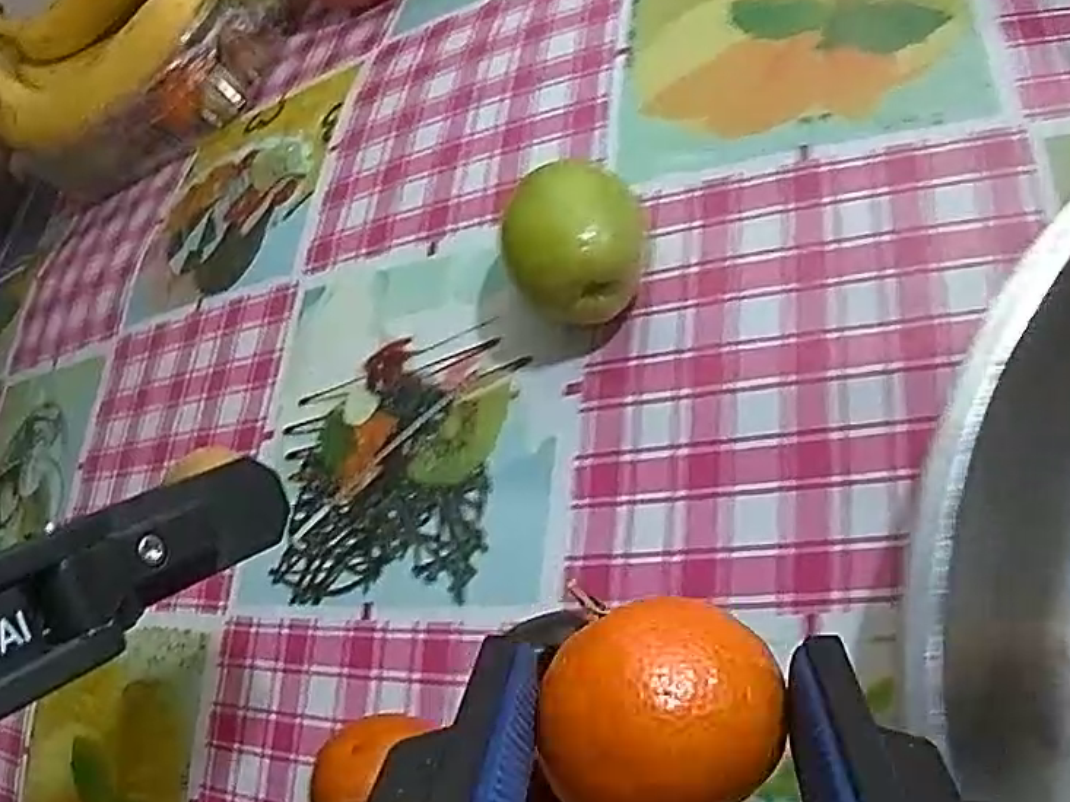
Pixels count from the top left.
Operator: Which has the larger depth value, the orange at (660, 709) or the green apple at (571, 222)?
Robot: the green apple
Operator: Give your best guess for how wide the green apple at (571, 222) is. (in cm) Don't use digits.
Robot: four centimetres
